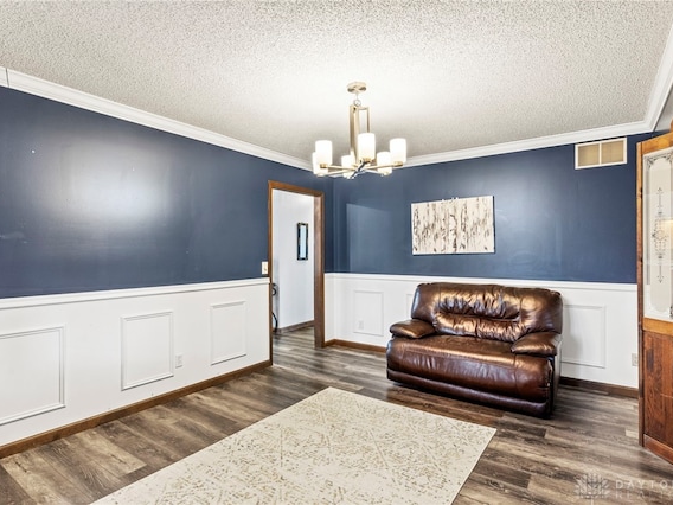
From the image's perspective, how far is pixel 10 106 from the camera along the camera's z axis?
256 centimetres

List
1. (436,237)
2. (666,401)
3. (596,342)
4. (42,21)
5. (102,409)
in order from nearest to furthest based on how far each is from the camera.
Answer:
(42,21), (666,401), (102,409), (596,342), (436,237)

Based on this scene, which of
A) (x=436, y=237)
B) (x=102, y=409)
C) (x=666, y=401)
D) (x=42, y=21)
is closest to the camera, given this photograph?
(x=42, y=21)

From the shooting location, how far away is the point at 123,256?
3172 mm

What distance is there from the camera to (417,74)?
2585 millimetres

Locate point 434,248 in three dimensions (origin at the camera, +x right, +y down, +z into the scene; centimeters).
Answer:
(123, -5, 486)

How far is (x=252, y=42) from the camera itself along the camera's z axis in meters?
2.17

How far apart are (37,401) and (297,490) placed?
1.97m

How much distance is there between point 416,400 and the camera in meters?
3.48

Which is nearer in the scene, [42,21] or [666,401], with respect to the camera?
[42,21]

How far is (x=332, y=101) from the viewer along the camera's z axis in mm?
3037

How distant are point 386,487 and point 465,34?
257 cm

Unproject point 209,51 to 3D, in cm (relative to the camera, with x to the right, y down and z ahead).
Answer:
(-76, -120, 227)

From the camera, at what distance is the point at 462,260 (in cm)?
470

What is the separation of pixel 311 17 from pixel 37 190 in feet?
7.43

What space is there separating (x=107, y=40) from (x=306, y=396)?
3091 mm

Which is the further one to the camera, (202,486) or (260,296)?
(260,296)

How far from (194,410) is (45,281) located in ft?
5.09

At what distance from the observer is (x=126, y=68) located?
97.8 inches

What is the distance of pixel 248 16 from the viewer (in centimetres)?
193

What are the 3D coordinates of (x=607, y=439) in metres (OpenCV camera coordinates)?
(1.92, 1.33, 2.76)

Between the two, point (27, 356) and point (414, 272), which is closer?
point (27, 356)

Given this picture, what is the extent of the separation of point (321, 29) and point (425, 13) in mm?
544
